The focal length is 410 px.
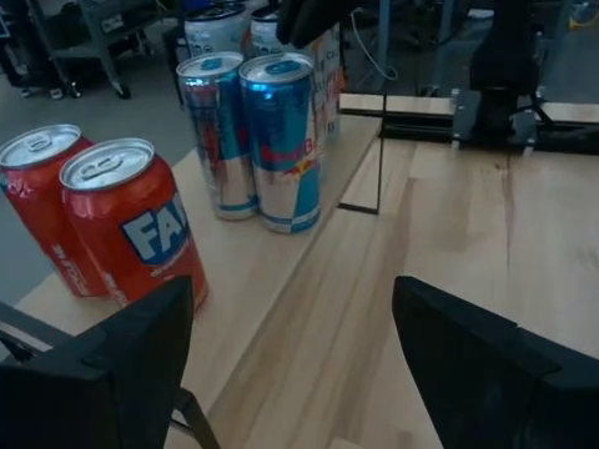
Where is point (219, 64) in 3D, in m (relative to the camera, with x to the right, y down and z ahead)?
(-0.060, -0.118, 0.294)

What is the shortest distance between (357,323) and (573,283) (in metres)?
0.244

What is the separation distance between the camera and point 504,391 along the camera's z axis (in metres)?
0.068

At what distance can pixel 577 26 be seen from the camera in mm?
3446

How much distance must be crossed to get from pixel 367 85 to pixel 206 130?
9.338ft

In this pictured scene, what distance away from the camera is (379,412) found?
1.216 ft

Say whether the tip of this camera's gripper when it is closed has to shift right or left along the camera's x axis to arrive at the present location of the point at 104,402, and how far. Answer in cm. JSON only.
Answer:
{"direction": "left", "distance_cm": 2.9}

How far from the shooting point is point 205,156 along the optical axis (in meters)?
0.326

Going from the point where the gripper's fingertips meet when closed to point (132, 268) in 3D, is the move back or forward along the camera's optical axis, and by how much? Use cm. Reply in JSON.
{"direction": "forward", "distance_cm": 11.7}

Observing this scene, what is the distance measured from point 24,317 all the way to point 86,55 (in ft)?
12.651

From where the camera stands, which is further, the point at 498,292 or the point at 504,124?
the point at 504,124

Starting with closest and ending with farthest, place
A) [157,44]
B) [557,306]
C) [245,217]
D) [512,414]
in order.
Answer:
[512,414]
[245,217]
[557,306]
[157,44]

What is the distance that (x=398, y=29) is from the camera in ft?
11.905

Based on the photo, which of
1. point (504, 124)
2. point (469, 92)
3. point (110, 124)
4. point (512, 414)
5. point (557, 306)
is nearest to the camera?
point (512, 414)

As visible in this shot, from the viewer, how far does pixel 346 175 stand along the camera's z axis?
40.8 cm

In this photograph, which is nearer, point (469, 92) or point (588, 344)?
point (588, 344)

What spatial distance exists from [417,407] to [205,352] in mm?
219

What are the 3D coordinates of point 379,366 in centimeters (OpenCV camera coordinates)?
(7.9, 14.1, 40.6)

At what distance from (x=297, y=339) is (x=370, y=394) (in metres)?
0.093

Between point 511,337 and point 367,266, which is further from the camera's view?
point 367,266

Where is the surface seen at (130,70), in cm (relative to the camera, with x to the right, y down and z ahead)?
(-169.6, -154.6, 392.3)

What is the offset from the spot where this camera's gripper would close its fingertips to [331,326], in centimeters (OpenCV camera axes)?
(3.3, 9.2, 33.7)

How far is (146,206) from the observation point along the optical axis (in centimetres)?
21.1

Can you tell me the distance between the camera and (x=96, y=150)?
23.0 centimetres

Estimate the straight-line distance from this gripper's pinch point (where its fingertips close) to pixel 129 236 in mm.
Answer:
139

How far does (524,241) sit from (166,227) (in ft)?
1.530

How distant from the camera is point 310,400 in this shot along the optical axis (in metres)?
0.382
